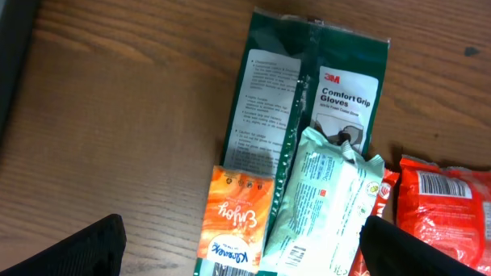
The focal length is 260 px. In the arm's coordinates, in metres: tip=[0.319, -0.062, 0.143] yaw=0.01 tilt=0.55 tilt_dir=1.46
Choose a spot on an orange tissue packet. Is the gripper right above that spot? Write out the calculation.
Orange tissue packet: at (236, 216)
Where the gripper would land: (229, 193)
Offset right in the picture ≈ 0.005 m
Offset up in the picture ≈ -0.018 m
Picture right, in the arm's axes = (cos(yaw), sin(yaw)) = (cos(0.01), sin(0.01)) = (1.000, 0.010)
Picture up, in the arm's axes = (-sin(yaw), cos(yaw)) = (-0.010, 1.000)
Move = offset right * picture right + offset up * picture up = 0.005 * (1.000, 0.010) + (-0.018) * (-0.010, 1.000) = (0.005, -0.018) m
New position = tip + move = (0.319, -0.062) + (0.005, -0.018) = (0.324, -0.080) m
Distance to move = sqrt(0.005^2 + (-0.018)^2) = 0.019 m
Lined up (within 0.02 m)? 0.019 < 0.02, so yes
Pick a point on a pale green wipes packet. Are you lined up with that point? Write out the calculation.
Pale green wipes packet: at (334, 181)
Where the gripper would land: (229, 193)
Offset right in the picture ≈ 0.084 m
Offset up in the picture ≈ 0.009 m
Picture right, in the arm's axes = (cos(yaw), sin(yaw)) = (cos(0.01), sin(0.01)) = (1.000, 0.010)
Picture up, in the arm's axes = (-sin(yaw), cos(yaw)) = (-0.010, 1.000)
Move = offset right * picture right + offset up * picture up = 0.084 * (1.000, 0.010) + 0.009 * (-0.010, 1.000) = (0.084, 0.010) m
New position = tip + move = (0.319, -0.062) + (0.084, 0.010) = (0.403, -0.052) m
Distance to move = sqrt(0.084^2 + 0.010^2) = 0.085 m
Lined up (within 0.02 m)? 0.085 >= 0.02, so no
